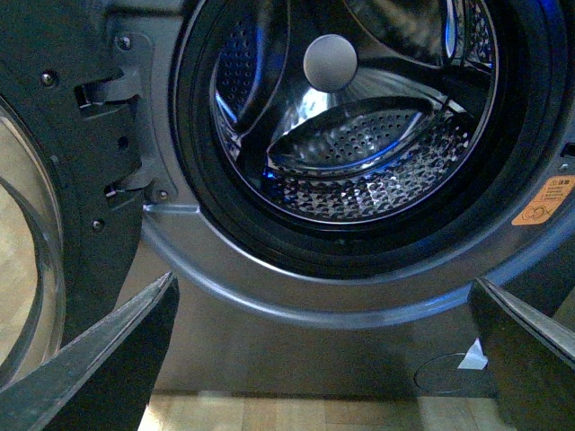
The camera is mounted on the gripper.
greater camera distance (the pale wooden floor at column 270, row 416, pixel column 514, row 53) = the pale wooden floor at column 270, row 416
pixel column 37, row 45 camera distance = 23cm
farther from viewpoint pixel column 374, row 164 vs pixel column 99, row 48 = pixel column 374, row 164
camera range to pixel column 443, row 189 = 48cm
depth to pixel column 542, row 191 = 39cm
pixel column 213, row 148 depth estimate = 39cm
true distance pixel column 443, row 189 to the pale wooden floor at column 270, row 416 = 48cm
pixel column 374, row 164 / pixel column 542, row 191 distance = 31cm
